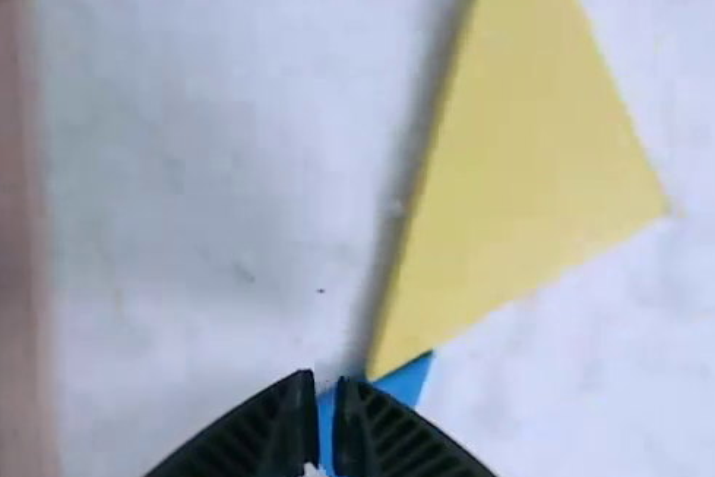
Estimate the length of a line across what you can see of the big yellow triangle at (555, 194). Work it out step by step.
Actual size ≈ 4.3 cm
Opposite edges: (426, 158), (650, 221)
Size in pixels = sqrt((650 - 426)^2 + (221 - 158)^2) = 233 px
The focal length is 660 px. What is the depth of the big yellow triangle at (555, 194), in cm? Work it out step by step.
Depth = focal length * actual size / size in pixels = 660 * 4.3 / 233 = 12.2 cm
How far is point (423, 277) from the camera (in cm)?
12.6
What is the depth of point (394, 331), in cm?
13.0
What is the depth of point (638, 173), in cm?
11.8
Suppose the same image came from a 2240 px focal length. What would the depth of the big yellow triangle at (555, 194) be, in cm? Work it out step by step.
Depth = focal length * actual size / size in pixels = 2240 * 4.3 / 233 = 41.3 cm
